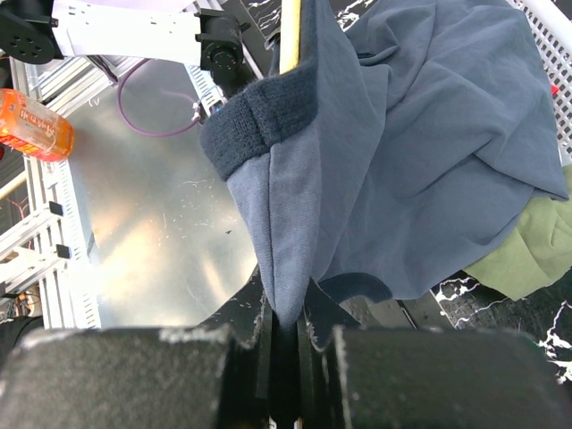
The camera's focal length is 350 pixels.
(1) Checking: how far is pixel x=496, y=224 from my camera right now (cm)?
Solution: ~32.3 cm
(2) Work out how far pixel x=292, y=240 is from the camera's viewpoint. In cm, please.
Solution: ~8.8 cm
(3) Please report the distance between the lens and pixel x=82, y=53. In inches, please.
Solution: ~19.6 in
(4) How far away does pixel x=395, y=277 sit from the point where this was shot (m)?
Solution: ~0.334 m
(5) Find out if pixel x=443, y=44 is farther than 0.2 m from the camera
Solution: yep
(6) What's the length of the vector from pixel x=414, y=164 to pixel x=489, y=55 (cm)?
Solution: ~11.9 cm
